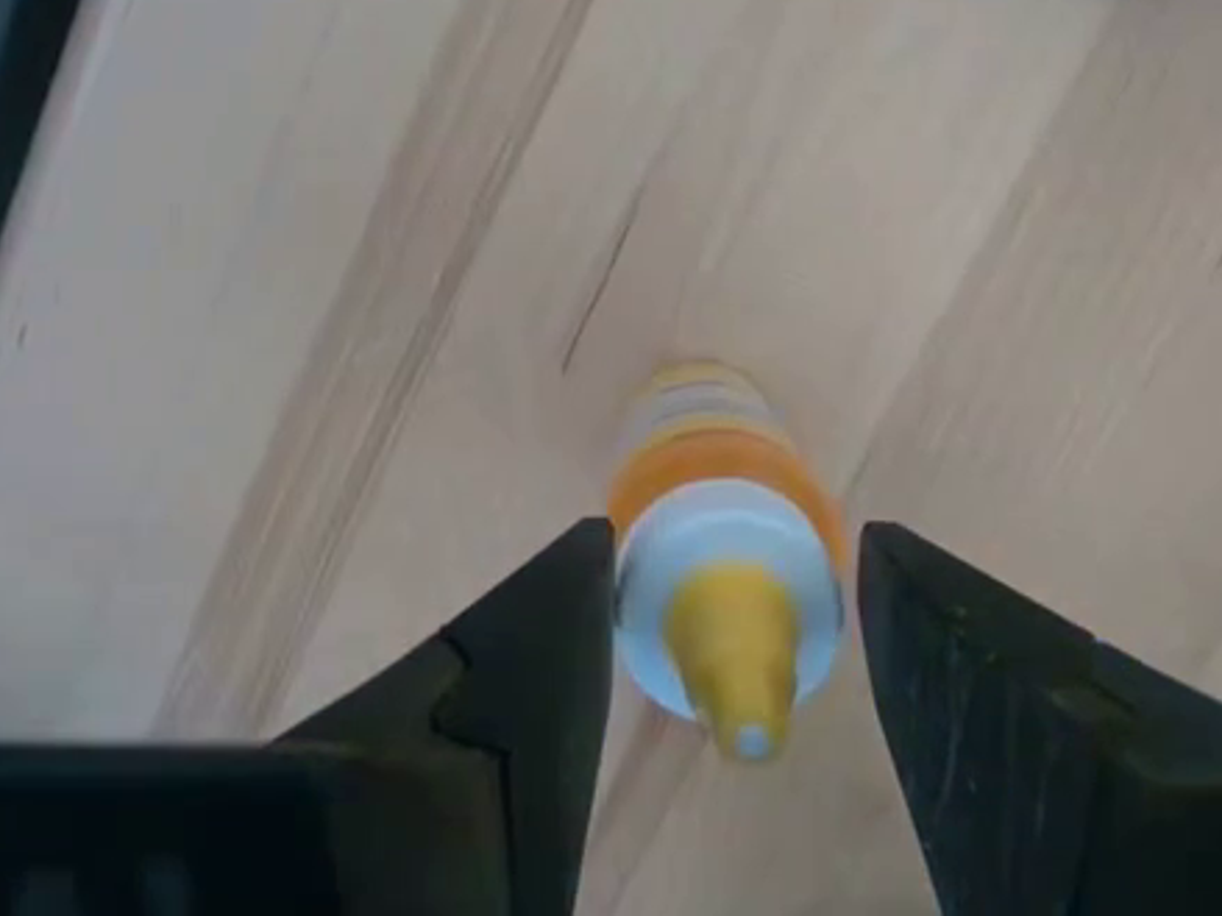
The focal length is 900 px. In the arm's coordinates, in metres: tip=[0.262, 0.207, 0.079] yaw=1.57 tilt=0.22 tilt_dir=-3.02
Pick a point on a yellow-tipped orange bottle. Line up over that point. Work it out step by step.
Yellow-tipped orange bottle: at (716, 552)
Where the gripper would land: (735, 569)
Error right in the picture ~ -0.003 m
Error up in the picture ~ 0.004 m
Picture right, in the arm's axes = (cos(yaw), sin(yaw)) = (cos(1.57), sin(1.57)) = (0.001, 1.000)
Picture up, in the arm's axes = (-sin(yaw), cos(yaw)) = (-1.000, 0.001)
Move = error right * picture right + error up * picture up = -0.003 * (0.001, 1.000) + 0.004 * (-1.000, 0.001) = (-0.004, -0.003) m
New position = tip + move = (0.262, 0.207) + (-0.004, -0.003) = (0.258, 0.204) m
Length of the move = sqrt((-0.004)**2 + (-0.003)**2) = 0.005 m
Lined up to begin with (within 0.02 m)? 0.005 < 0.02, so yes
